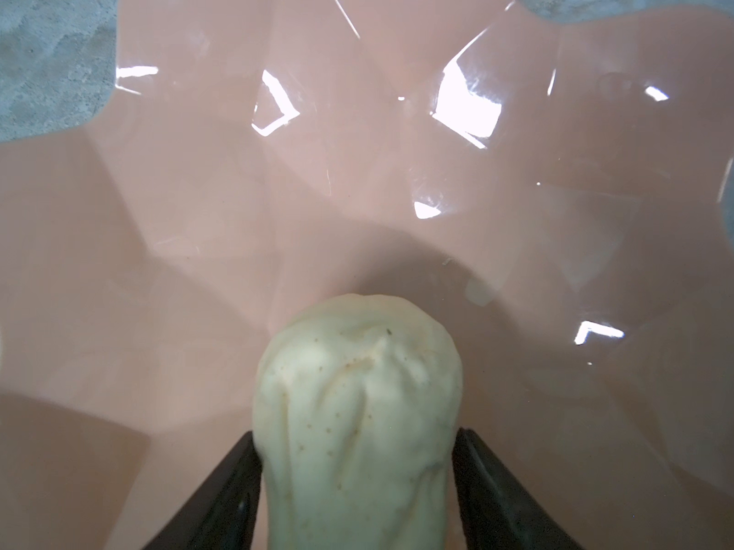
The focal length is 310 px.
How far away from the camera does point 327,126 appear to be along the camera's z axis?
0.133m

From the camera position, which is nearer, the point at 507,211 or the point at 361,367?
the point at 361,367

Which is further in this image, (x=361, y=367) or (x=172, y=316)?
(x=172, y=316)

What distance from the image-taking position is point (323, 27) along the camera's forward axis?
0.391ft

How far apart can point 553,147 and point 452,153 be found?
35mm

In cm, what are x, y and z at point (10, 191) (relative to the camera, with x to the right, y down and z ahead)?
(-12.0, -2.6, 10.0)

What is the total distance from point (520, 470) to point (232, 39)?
18.3 cm

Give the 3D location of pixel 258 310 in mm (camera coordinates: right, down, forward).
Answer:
(-48, 15, 137)

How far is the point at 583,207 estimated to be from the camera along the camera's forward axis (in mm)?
113

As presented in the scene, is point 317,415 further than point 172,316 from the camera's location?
No

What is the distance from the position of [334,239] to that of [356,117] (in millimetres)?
50

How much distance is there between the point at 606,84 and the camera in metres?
0.103

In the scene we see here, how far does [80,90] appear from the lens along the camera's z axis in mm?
177

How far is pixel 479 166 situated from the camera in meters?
0.125

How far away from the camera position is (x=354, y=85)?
12.7 cm

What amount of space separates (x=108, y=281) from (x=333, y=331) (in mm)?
100

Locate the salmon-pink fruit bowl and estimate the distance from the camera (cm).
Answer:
(190,239), 13.1 cm

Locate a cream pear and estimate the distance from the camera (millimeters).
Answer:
[357,404], 70 millimeters

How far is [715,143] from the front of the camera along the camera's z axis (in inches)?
3.60
